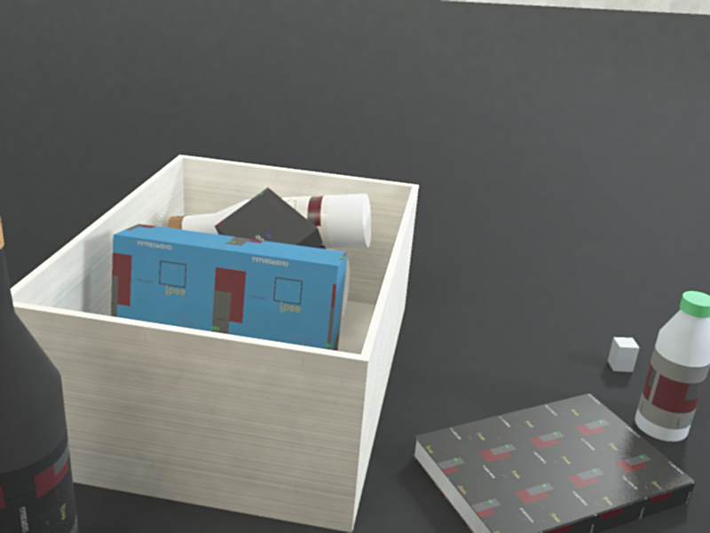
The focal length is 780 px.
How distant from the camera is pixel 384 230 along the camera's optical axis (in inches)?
37.73

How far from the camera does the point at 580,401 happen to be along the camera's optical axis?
805mm

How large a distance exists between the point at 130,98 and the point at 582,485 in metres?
1.494

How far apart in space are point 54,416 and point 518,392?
523 millimetres

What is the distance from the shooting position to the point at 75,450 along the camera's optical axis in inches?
26.11

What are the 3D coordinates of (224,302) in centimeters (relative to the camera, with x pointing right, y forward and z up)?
(-12.1, 72.4, -3.4)

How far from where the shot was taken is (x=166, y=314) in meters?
0.736

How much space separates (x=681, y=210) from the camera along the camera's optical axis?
1423 mm

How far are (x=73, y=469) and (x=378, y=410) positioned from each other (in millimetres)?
288

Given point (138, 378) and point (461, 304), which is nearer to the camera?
point (138, 378)

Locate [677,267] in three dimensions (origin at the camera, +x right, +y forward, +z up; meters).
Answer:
(0.494, 1.188, -0.002)

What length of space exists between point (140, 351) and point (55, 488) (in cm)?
13.3

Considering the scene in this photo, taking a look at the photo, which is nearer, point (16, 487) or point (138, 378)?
point (16, 487)

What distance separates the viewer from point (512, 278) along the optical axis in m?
1.112

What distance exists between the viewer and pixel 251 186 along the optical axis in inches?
37.91

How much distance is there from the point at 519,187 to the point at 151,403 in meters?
1.000

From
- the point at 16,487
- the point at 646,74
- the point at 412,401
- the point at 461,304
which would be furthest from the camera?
the point at 646,74

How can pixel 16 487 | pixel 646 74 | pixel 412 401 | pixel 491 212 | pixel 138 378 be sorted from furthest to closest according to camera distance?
1. pixel 646 74
2. pixel 491 212
3. pixel 412 401
4. pixel 138 378
5. pixel 16 487

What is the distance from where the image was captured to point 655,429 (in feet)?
2.607

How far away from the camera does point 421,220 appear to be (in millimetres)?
1284

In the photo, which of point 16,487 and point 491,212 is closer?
point 16,487

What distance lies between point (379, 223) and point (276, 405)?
0.395 meters

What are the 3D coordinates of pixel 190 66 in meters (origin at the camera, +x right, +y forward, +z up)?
(-0.467, 2.204, 0.568)
